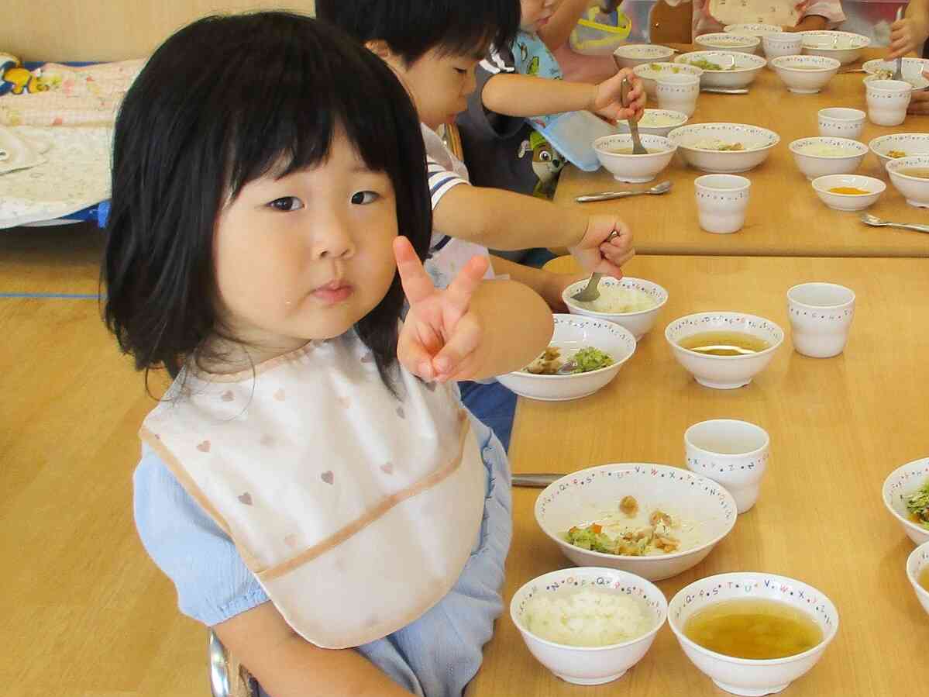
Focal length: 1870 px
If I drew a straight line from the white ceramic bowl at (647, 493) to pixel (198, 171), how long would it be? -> 0.5 metres
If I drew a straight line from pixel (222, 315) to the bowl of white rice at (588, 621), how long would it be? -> 0.4 metres
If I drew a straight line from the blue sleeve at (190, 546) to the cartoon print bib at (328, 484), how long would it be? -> 0.1 metres
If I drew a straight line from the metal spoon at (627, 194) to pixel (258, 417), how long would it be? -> 1.0 metres
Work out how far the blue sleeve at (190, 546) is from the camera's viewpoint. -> 1.3 metres
